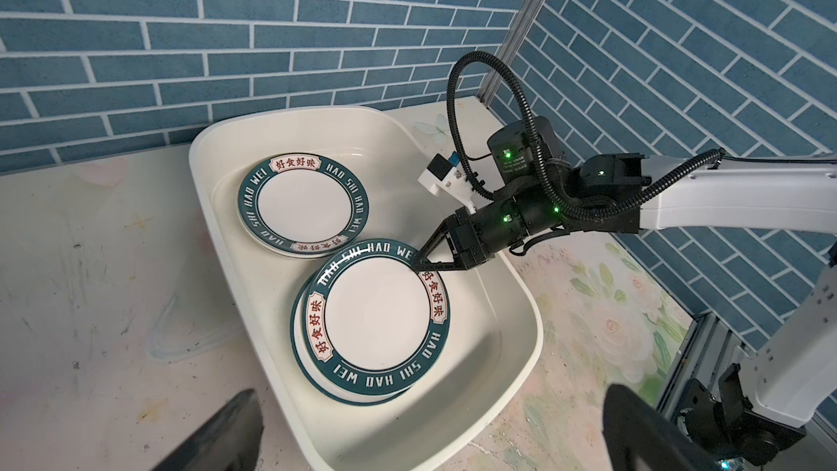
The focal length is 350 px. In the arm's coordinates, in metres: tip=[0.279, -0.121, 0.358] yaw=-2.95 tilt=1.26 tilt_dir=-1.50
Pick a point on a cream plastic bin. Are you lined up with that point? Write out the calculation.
Cream plastic bin: at (393, 440)
Spot straight below the gripper: below the image
Gap right in the image ≈ 0.083 m
Gap up in the image ≈ 0.064 m
Image right, in the arm's axes = (cos(yaw), sin(yaw)) = (cos(-2.95), sin(-2.95)) = (-0.982, -0.190)
Image up, in the arm's axes = (-sin(yaw), cos(yaw)) = (0.190, -0.982)
Move = gap right * image right + gap up * image up = 0.083 * (-0.982, -0.190) + 0.064 * (0.190, -0.982) = (-0.069, -0.079) m
Goal = tip + move = (0.279, -0.121) + (-0.069, -0.079) = (0.210, -0.200) m
Distance to move = sqrt((-0.069)^2 + (-0.079)^2) = 0.105 m
Lined up (within 0.02 m)? 0.105 >= 0.02, so no
